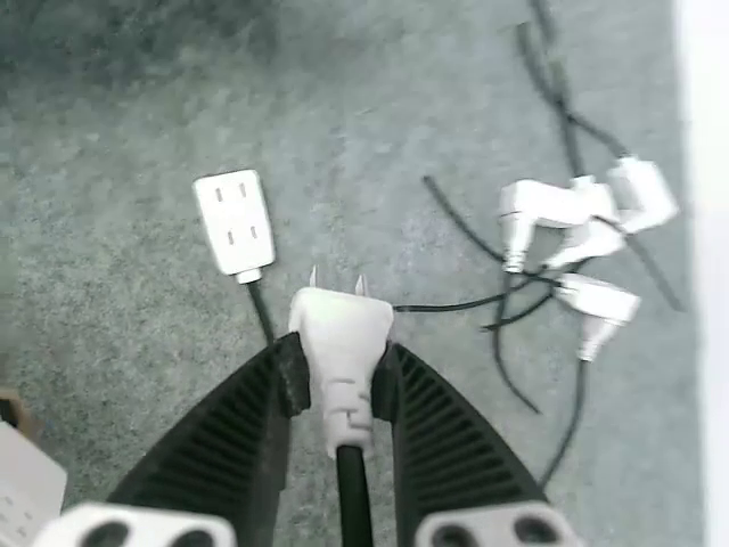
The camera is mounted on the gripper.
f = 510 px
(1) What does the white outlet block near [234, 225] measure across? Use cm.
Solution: 3.1 centimetres
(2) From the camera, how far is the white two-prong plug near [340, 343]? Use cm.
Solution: 12.7 centimetres
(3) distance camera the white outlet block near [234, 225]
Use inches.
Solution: 10.1 inches
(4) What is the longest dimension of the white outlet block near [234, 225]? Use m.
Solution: 0.050 metres
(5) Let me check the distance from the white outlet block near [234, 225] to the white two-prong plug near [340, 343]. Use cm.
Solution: 14.9 centimetres
